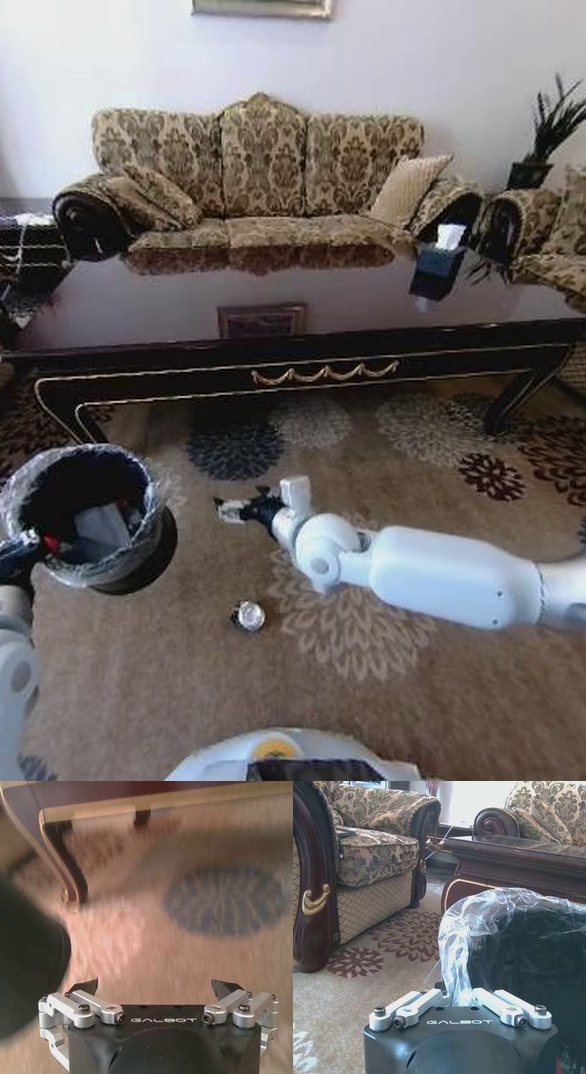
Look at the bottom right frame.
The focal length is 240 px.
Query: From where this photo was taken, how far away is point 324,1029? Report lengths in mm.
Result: 640mm.
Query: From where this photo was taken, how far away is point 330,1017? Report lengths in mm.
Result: 679mm.
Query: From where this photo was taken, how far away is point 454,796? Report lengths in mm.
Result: 2522mm.
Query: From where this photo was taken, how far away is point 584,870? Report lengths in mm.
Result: 511mm.
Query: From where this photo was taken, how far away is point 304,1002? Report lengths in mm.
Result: 714mm.
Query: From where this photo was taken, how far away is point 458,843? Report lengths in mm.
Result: 584mm.
